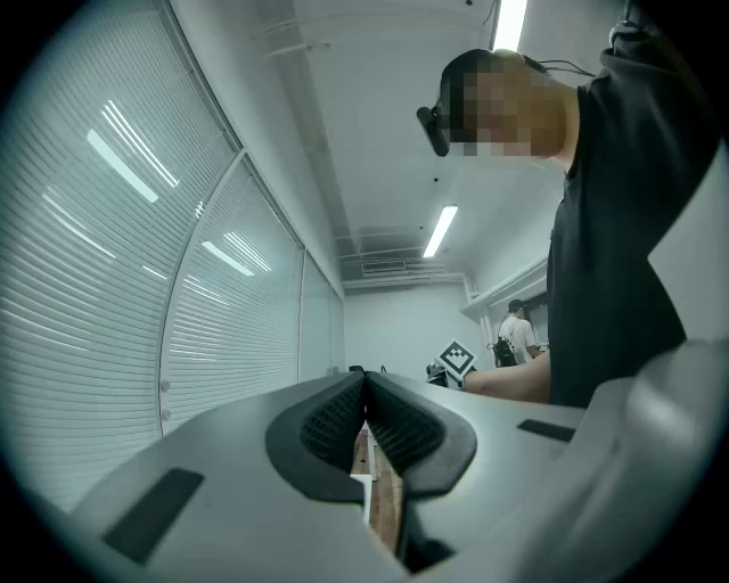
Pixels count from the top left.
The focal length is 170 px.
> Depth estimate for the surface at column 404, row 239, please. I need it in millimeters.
About 3616 mm.
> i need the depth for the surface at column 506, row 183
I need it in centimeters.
About 217.1 cm.
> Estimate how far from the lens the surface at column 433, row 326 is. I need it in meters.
About 3.962 m.
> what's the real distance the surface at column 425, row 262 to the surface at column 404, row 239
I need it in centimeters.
About 83.3 cm.
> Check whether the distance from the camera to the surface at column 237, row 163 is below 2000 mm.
Yes.
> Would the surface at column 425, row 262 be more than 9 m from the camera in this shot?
No.
